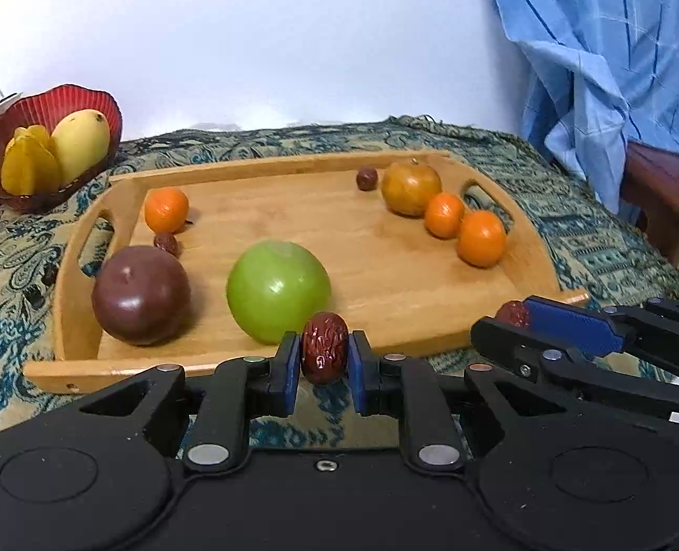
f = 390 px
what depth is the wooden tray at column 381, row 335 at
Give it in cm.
Approximately 22.2 centimetres

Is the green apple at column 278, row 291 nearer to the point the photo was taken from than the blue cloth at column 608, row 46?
Yes

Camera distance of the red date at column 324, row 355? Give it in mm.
Approximately 142 millimetres

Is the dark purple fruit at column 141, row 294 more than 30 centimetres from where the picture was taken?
No

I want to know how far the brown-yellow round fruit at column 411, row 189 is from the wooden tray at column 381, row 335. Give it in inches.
Approximately 6.0 inches

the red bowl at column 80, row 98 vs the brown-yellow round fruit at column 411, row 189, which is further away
The red bowl

